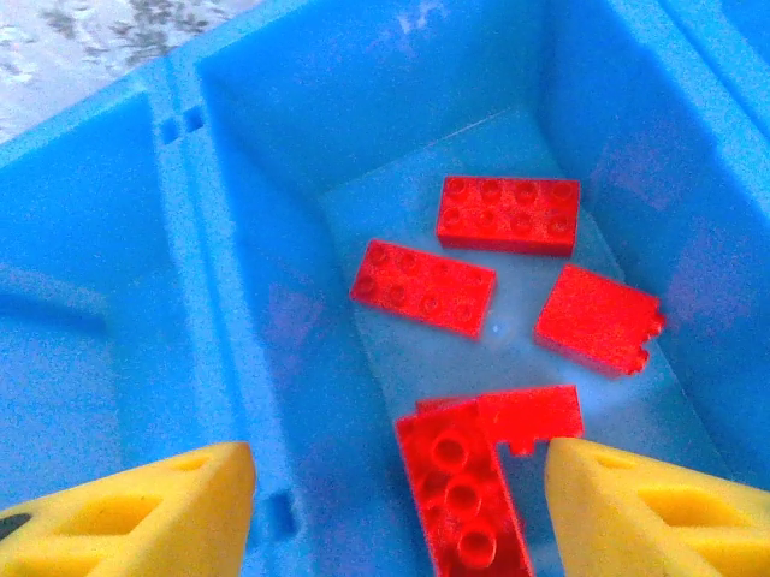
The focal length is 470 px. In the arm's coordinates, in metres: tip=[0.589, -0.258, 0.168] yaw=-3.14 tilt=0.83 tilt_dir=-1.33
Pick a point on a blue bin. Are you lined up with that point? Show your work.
Blue bin: at (190, 216)
Where the gripper would land if it went straight down: (455, 465)
Error right in the image ≈ -0.076 m
Error up in the image ≈ 0.077 m
Image right, in the arm's axes = (cos(yaw), sin(yaw)) = (cos(-3.14), sin(-3.14)) = (-1.000, -0.002)
Image up, in the arm's axes = (-sin(yaw), cos(yaw)) = (0.002, -1.000)
Move = error right · image right + error up · image up = -0.076 · (-1.000, -0.002) + 0.077 · (0.002, -1.000) = (0.076, -0.077) m
Goal = tip + move = (0.589, -0.258) + (0.076, -0.077) = (0.665, -0.335) m
Length of the move = √(0.076² + (-0.077)²) = 0.108 m
Lined up (within 0.02 m)? 0.108 ≥ 0.02, so no
